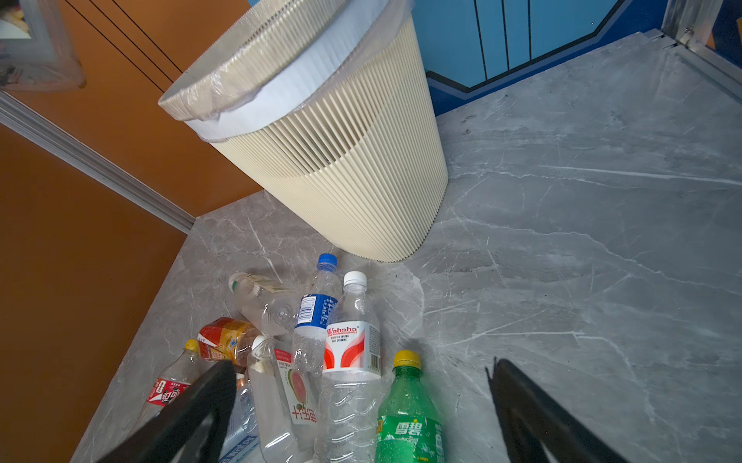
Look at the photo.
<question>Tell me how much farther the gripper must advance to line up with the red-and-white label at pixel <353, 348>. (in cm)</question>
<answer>13.6</answer>
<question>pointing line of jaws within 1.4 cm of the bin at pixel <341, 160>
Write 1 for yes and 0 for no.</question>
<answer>0</answer>
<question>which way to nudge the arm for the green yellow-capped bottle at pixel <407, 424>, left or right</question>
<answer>right</answer>
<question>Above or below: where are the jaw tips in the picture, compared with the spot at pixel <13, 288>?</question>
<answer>below</answer>
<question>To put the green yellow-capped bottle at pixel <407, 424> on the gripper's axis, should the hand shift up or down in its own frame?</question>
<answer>down</answer>
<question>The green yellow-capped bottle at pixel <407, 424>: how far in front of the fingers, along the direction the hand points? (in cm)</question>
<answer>6.9</answer>
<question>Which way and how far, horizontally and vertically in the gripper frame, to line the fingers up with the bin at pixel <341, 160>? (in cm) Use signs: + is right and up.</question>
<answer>-1.7, 2.9</answer>
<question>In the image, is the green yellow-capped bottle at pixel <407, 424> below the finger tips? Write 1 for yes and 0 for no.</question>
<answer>1</answer>
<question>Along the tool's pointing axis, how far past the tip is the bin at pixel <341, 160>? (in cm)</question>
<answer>17.7</answer>
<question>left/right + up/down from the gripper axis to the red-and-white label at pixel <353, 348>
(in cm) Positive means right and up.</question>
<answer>-0.8, -15.5</answer>
